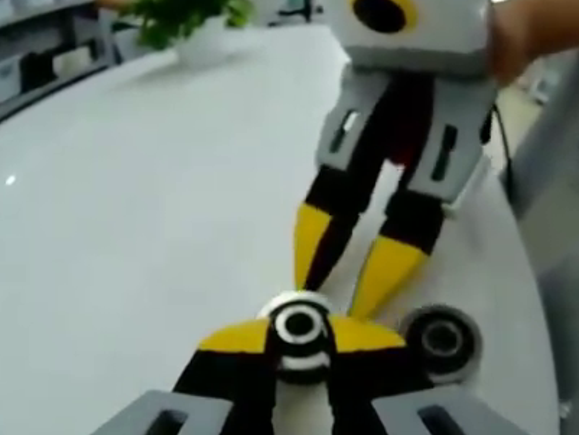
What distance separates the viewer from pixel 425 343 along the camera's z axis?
0.114 m

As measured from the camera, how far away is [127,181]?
0.891 feet

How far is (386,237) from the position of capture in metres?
0.128

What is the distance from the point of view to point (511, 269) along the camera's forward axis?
0.516ft

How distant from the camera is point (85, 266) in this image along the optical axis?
184 millimetres

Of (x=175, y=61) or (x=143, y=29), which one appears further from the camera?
(x=175, y=61)

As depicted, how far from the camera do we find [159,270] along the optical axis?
0.598 ft

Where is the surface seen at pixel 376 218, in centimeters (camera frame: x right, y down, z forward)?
(6.0, 0.2, 20.9)

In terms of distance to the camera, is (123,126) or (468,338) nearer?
(468,338)

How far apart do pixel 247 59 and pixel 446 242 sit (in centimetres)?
70.3

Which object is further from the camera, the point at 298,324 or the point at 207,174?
the point at 207,174

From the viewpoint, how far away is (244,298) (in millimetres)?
165

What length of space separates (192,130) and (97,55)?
2.738 m

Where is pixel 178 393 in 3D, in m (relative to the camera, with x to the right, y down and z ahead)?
(-0.029, 0.047, 0.068)

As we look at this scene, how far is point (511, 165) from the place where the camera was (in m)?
0.227

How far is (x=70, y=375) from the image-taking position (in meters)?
0.120

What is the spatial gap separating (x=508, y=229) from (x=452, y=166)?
0.121m

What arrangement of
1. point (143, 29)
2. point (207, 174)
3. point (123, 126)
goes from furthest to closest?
point (143, 29)
point (123, 126)
point (207, 174)

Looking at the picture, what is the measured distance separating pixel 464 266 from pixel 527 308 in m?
0.051

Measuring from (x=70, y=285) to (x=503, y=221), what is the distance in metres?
0.314

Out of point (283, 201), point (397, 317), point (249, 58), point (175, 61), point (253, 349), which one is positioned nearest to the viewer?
point (253, 349)

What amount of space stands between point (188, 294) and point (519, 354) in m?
0.185

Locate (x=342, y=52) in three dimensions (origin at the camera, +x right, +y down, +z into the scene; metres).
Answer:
(0.142, -0.432, 0.722)
